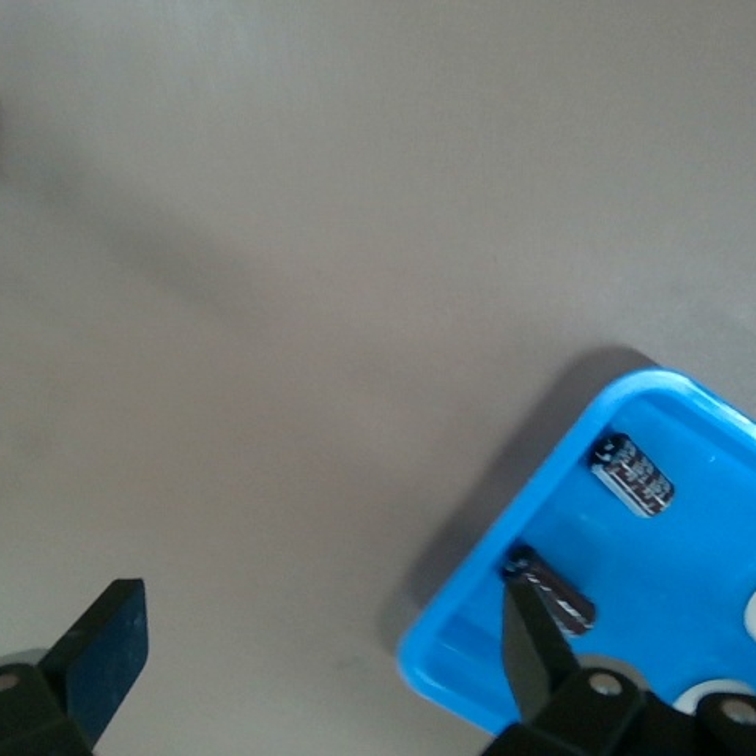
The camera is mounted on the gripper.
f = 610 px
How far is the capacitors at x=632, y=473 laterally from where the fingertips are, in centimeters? right: 16.7
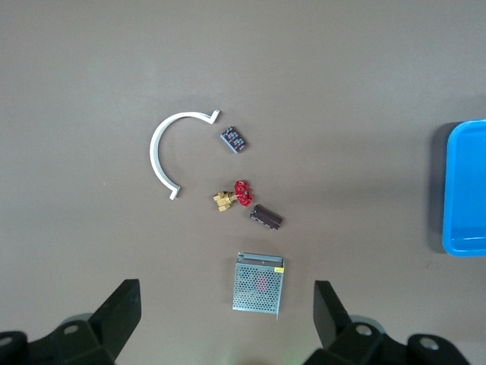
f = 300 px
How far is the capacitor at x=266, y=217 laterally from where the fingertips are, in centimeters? right: 5.1
